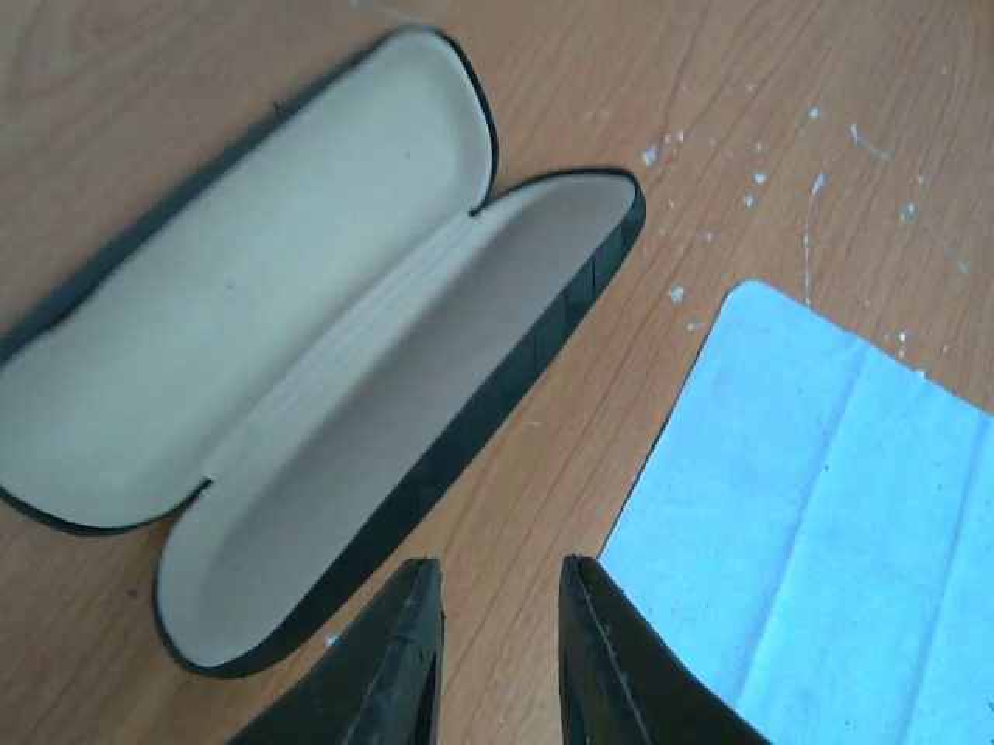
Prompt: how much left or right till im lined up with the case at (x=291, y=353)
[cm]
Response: 6.2 left

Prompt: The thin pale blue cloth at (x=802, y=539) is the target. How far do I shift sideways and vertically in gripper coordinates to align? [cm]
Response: 9.3 right / 5.2 down

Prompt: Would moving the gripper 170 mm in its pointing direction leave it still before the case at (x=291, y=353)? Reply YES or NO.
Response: NO

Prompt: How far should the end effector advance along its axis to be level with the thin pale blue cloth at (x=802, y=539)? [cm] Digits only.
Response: 7.6

